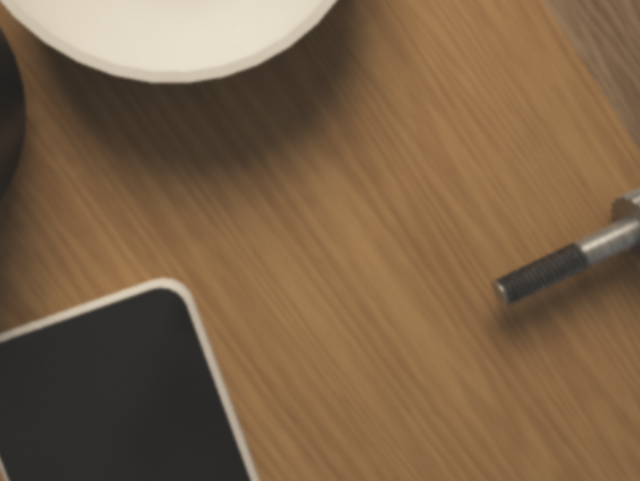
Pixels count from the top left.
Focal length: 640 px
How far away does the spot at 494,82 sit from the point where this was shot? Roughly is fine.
around 21 centimeters
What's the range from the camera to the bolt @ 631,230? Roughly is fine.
around 21 centimeters
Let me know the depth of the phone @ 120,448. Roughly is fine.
around 20 centimeters
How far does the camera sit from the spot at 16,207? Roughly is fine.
around 20 centimeters
